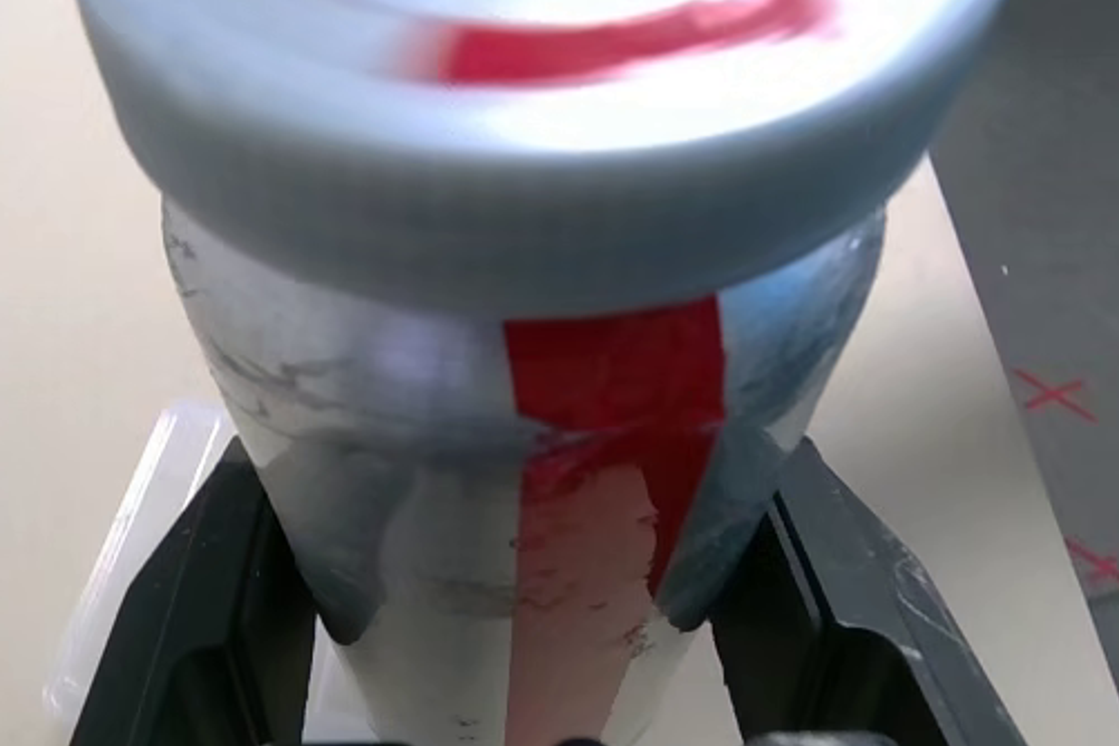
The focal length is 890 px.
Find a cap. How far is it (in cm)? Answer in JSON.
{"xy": [470, 83], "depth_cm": 4.8}
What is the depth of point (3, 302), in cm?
30.4
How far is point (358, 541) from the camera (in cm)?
7.5
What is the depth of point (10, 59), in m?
0.414
